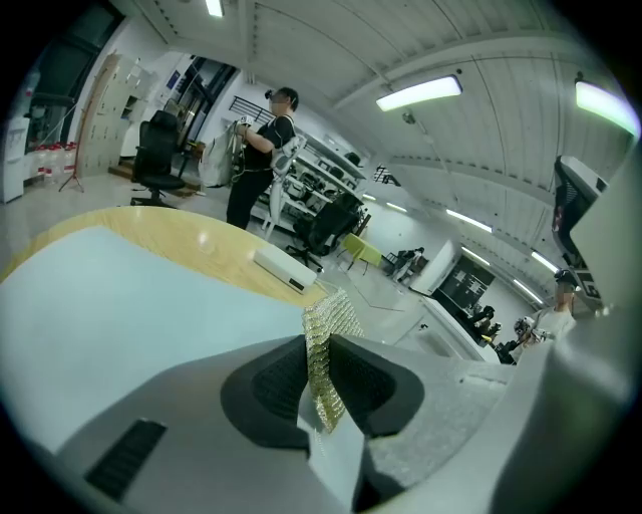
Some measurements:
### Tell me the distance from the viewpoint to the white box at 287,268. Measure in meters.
0.309

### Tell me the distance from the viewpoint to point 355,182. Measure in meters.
3.112

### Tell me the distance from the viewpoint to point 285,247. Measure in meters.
2.479

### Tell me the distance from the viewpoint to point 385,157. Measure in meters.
3.134

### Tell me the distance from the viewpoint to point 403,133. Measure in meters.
2.155

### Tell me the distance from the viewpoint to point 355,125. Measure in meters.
2.665

